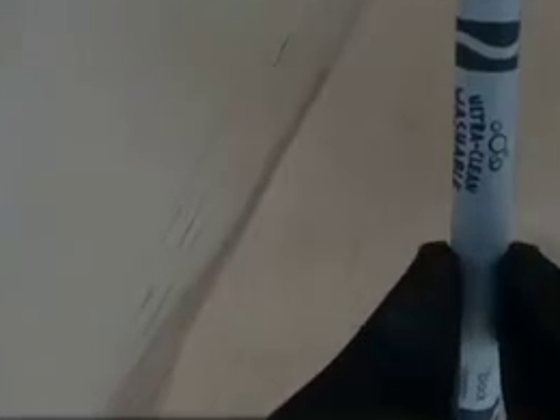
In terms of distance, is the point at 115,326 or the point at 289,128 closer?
the point at 289,128

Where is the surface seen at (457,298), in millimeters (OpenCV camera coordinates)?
(23, 11, 90)

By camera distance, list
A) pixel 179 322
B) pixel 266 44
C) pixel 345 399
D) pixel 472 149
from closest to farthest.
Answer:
1. pixel 345 399
2. pixel 472 149
3. pixel 266 44
4. pixel 179 322

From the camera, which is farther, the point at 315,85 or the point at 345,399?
the point at 315,85

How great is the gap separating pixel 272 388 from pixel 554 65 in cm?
8.8

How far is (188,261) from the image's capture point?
144mm

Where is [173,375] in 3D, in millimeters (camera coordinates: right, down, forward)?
(-21, 34, 156)

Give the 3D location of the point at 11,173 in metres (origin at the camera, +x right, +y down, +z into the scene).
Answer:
(-0.050, -0.007, 0.143)

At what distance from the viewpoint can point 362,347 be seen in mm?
73

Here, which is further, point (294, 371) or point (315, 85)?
point (294, 371)

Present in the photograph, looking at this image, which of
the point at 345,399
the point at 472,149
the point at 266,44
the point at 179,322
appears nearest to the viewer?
the point at 345,399

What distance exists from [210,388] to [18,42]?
78 millimetres

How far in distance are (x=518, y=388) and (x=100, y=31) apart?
0.091 m

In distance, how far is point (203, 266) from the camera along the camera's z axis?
0.473 feet

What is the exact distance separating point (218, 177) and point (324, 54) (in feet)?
0.102

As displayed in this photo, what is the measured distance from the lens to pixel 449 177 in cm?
12.8

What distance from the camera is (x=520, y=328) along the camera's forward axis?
0.272ft

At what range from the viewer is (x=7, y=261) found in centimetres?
15.1

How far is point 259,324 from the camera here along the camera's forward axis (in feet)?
0.484

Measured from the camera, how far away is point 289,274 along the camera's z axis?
0.142m

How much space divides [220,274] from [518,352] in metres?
0.072

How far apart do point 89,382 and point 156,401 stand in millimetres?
14

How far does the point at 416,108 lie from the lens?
0.124 m
